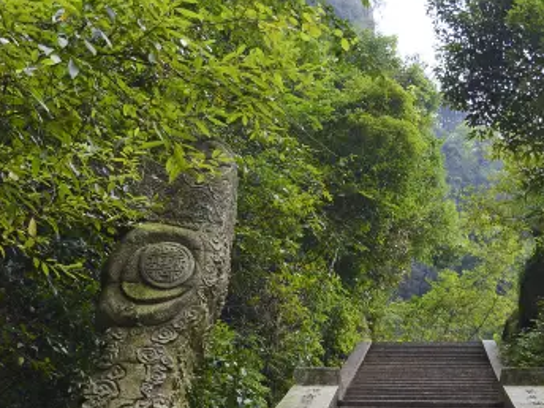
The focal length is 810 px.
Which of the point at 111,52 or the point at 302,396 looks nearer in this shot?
the point at 111,52

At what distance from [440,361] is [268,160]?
462 centimetres

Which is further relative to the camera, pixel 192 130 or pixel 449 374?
pixel 449 374

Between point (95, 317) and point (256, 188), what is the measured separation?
10.5ft

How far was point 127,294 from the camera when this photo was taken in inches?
259

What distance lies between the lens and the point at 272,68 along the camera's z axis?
18.1 feet

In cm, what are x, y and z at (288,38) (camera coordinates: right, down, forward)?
(17, -144, 726)

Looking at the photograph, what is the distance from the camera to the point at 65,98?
3990mm

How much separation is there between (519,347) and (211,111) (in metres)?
8.78

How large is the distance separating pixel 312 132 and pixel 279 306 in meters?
5.08

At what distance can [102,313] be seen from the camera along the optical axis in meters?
6.57

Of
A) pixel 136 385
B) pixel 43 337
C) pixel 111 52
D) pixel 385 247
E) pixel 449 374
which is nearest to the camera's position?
pixel 111 52

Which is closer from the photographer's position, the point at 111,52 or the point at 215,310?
the point at 111,52

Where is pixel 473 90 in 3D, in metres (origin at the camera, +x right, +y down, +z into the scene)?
(2.94, -1.66, 11.57)

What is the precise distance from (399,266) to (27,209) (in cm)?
1342

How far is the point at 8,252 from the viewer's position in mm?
7470

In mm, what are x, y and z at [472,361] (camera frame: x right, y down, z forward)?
(3122, 2471, 12290)

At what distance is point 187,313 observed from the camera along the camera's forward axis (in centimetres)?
653

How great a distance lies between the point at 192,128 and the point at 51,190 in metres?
0.83

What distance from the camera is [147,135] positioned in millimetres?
4716

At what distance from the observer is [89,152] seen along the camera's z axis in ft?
14.1

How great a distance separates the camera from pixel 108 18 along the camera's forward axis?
3963mm

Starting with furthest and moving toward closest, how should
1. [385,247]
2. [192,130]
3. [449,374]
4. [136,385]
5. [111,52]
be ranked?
[385,247], [449,374], [136,385], [192,130], [111,52]
